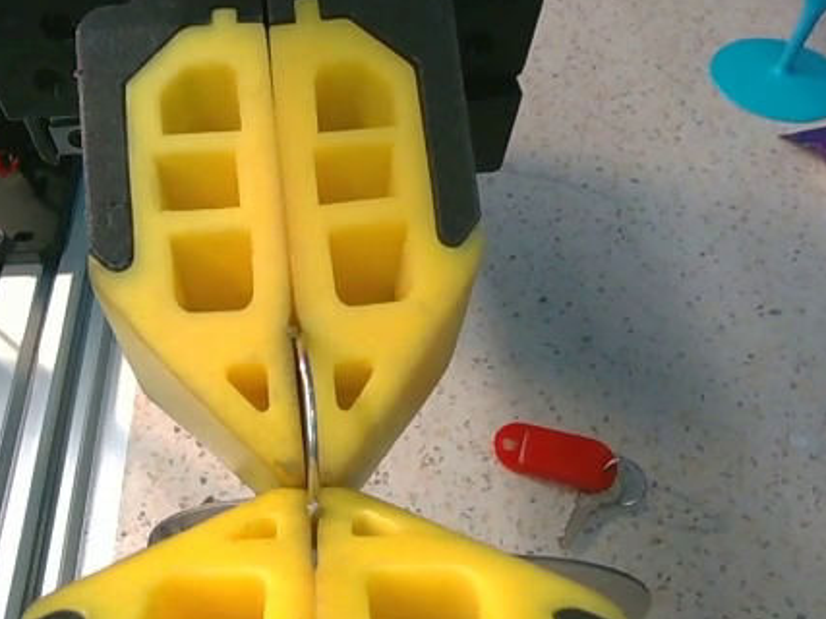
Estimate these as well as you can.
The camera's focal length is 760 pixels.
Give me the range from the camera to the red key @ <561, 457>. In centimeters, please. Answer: 30.5 cm
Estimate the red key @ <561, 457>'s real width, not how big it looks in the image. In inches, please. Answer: 0.8 in
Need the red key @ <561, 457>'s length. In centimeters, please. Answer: 4.9 cm
